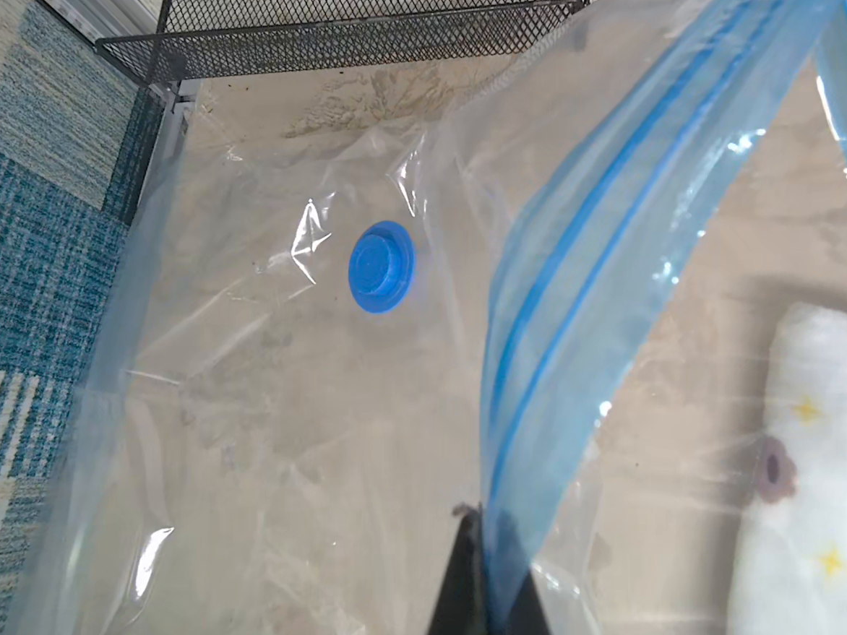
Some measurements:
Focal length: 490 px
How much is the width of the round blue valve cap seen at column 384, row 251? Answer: approx. 0.047m
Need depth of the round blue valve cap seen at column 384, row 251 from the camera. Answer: approx. 0.347m
